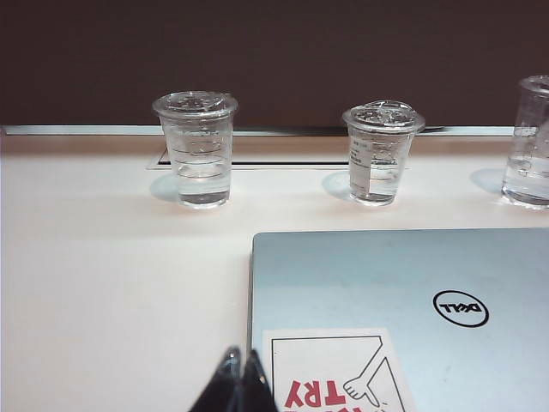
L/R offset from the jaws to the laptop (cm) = right: 15.1
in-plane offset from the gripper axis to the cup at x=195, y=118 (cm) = left: 8.8, down: 4.0
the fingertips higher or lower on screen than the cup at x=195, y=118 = lower
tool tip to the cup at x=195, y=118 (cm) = 36.2
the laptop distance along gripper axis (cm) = 18.1
